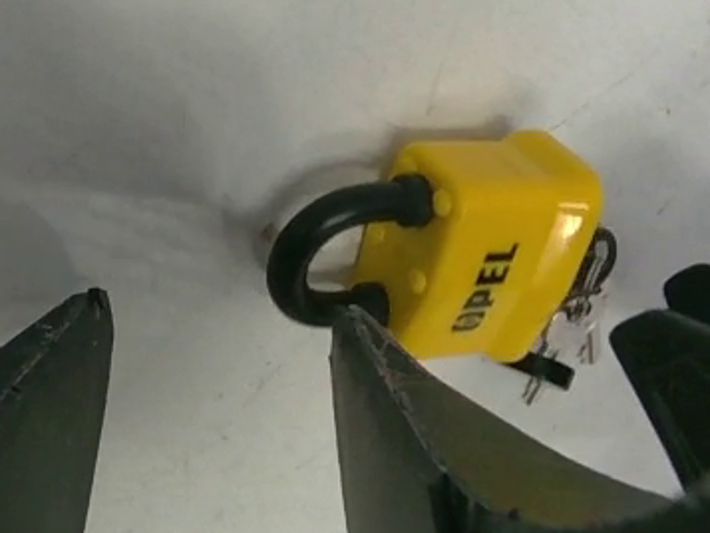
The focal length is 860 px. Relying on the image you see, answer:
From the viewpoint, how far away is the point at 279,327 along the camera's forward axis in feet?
0.611

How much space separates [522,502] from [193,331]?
0.368 feet

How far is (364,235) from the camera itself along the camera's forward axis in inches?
7.13

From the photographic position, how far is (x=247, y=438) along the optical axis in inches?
7.85

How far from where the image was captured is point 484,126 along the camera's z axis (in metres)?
0.190

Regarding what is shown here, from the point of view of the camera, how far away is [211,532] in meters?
0.210

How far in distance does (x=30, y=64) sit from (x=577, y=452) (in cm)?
23.7

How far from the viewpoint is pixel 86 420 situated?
130mm

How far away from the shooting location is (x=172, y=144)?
0.146m

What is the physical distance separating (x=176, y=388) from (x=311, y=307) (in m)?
0.034

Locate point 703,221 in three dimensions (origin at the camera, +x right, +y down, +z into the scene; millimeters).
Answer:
(102, -14, 269)

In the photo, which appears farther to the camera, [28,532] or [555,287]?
[555,287]

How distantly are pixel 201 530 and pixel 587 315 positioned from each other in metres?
0.122

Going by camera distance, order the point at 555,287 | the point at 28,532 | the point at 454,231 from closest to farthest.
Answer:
the point at 28,532 < the point at 454,231 < the point at 555,287

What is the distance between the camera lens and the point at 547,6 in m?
0.183

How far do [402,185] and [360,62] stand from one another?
0.080 ft

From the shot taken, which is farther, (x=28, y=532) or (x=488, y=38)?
(x=488, y=38)

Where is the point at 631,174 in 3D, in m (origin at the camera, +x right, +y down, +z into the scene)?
(0.071, -0.025, 0.234)

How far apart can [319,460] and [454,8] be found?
0.377 ft

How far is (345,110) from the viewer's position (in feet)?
0.542

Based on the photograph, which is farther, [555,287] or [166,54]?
[555,287]

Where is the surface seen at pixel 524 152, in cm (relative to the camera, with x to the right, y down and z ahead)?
(3.3, -2.3, 17.7)

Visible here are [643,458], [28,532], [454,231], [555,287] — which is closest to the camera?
[28,532]
